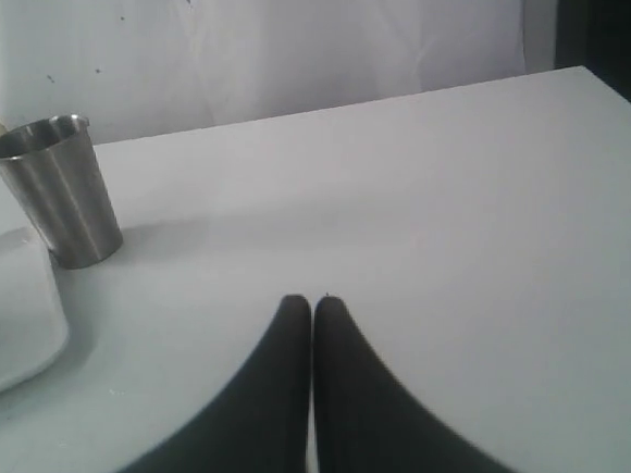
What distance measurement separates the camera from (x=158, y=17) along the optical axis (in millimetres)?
665

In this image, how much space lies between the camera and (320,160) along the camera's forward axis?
598mm

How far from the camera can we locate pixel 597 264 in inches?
15.08

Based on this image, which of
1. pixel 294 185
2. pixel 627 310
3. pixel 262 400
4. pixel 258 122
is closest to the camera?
pixel 262 400

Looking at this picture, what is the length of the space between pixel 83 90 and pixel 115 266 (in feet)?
1.16

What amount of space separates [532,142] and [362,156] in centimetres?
17.2

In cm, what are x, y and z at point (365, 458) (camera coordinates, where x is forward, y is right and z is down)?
(6.3, 0.6, 2.5)

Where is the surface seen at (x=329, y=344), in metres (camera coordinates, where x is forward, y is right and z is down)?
(0.095, 0.002, 0.019)

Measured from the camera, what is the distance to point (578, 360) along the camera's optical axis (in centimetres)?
32.0

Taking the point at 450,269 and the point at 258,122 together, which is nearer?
the point at 450,269

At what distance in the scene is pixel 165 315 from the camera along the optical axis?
41.9 cm

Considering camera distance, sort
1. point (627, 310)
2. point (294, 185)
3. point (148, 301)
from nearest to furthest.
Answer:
point (627, 310), point (148, 301), point (294, 185)

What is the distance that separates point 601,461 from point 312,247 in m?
0.26

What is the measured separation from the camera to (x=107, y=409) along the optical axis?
1.147 feet

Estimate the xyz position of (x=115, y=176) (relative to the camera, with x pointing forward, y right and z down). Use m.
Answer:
(0.661, -0.248, -0.075)

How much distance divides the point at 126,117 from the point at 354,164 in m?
0.36

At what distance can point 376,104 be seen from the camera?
0.71 m

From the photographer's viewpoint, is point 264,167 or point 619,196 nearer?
point 619,196

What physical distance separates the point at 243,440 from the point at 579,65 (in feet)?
2.55

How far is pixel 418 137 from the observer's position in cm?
60.4

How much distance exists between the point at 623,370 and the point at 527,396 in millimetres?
57

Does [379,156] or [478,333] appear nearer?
[478,333]

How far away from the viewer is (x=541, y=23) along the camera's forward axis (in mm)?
673
